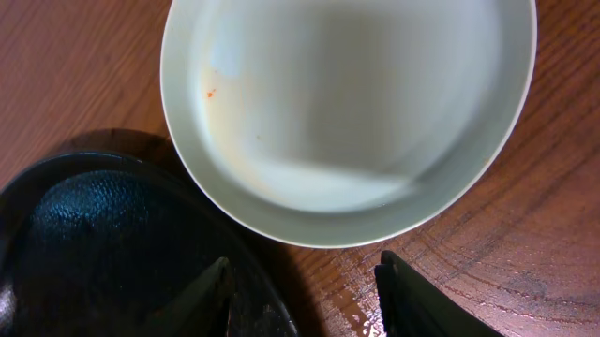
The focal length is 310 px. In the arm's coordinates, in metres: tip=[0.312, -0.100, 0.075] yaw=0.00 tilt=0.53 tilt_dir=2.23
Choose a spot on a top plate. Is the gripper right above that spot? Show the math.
Top plate: at (347, 103)
Going straight down, the gripper lands at: (339, 234)
Error right in the picture ~ 0.000 m
Error up in the picture ~ 0.069 m
Picture right, in the arm's axes = (cos(yaw), sin(yaw)) = (cos(0.00), sin(0.00)) = (1.000, 0.000)
Picture up, in the arm's axes = (-sin(yaw), cos(yaw)) = (0.000, 1.000)
Move = error right * picture right + error up * picture up = 0.000 * (1.000, 0.000) + 0.069 * (0.000, 1.000) = (0.000, 0.069) m
New position = tip + move = (0.312, -0.100) + (0.000, 0.069) = (0.312, -0.031) m
Distance to move = sqrt(0.000**2 + 0.069**2) = 0.069 m
Lined up (within 0.02 m)? 0.069 >= 0.02, so no
